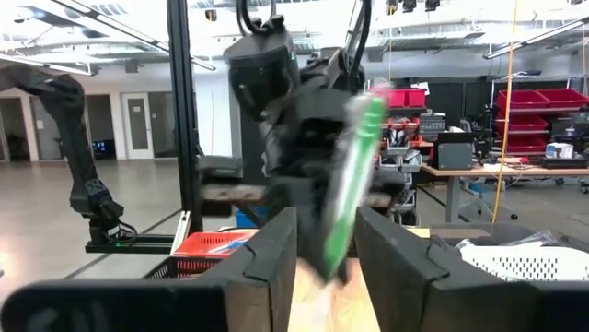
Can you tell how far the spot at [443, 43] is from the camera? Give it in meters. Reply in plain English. The range from the camera to the spot at [443, 43] is 4.592 meters.
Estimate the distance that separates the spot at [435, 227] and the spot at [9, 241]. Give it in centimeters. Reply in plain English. The spot at [9, 241] lies at a distance from the spot at [435, 227] of about 403.8 centimeters.
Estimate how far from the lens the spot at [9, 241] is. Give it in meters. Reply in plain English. The range from the camera to the spot at [9, 241] is 2.994 meters.
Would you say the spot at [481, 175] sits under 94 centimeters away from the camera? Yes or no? No
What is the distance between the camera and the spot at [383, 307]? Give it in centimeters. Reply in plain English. The camera is separated from the spot at [383, 307] by 7.9 centimeters.
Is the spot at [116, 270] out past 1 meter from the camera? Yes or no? Yes
